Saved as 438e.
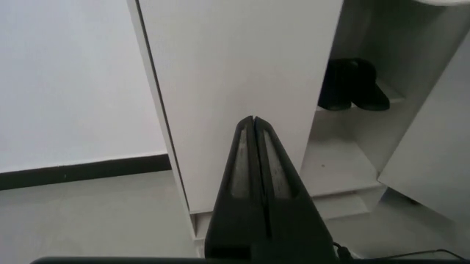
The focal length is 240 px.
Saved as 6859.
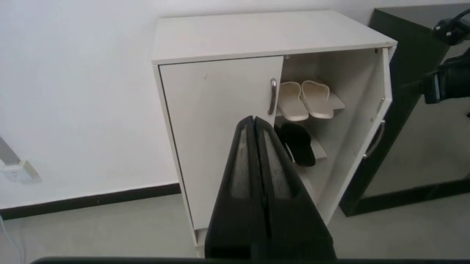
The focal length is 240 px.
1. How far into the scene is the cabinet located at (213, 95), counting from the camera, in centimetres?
I'd estimate 58.3 centimetres.
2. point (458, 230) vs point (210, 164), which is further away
Point (458, 230) lies farther out.
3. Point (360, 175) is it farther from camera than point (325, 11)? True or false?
true
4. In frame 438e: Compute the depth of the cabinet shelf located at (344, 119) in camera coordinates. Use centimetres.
89.7 centimetres.
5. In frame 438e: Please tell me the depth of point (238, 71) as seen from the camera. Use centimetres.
It's about 39.9 centimetres away.
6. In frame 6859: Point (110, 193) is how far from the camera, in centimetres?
Approximately 115.9 centimetres.
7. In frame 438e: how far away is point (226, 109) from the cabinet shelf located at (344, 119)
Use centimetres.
61.9 centimetres
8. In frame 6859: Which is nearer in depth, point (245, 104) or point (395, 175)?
The nearer one is point (245, 104).
